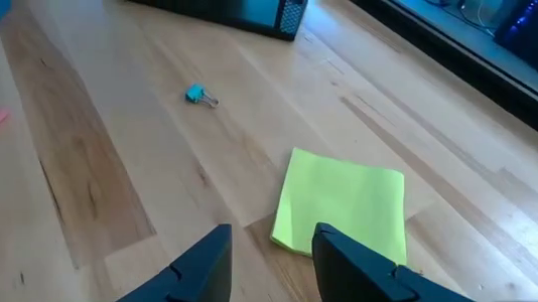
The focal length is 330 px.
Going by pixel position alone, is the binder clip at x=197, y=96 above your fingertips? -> Yes.
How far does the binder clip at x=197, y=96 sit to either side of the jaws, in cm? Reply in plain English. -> To line the gripper up with the binder clip at x=197, y=96, it needs to move 4.8 centimeters left.
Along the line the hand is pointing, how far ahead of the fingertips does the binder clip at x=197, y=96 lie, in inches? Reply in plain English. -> Only counting the approach direction, the binder clip at x=197, y=96 is forward of the fingertip plane by 6.3 inches.
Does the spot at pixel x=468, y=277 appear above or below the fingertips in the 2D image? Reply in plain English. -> The spot at pixel x=468, y=277 appears below the fingertips in the 2D image.
